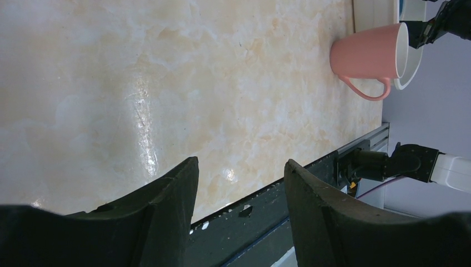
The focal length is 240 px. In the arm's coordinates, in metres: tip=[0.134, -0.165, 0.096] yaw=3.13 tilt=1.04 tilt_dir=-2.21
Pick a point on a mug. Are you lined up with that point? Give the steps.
Mug: pixel (368, 55)
Spot straight below the gripper: (167, 148)
Gap right in the picture: about 0.303 m
Gap up in the picture: about 0.120 m
Picture right, in the arm's axes = (cos(yaw), sin(yaw)) = (cos(3.13), sin(3.13)) = (-1.000, 0.012)
Picture up, in the arm's axes = (-sin(yaw), cos(yaw)) = (-0.012, -1.000)
Move = gap right * picture right + gap up * picture up = 0.303 * (-1.000, 0.012) + 0.120 * (-0.012, -1.000) = (-0.304, -0.116) m
New position = tip + move = (0.134, -0.165) + (-0.304, -0.116) = (-0.170, -0.281) m
Distance to move = sqrt((-0.304)^2 + (-0.116)^2) = 0.325 m
Lined up (within 0.02 m)? 0.325 >= 0.02, so no
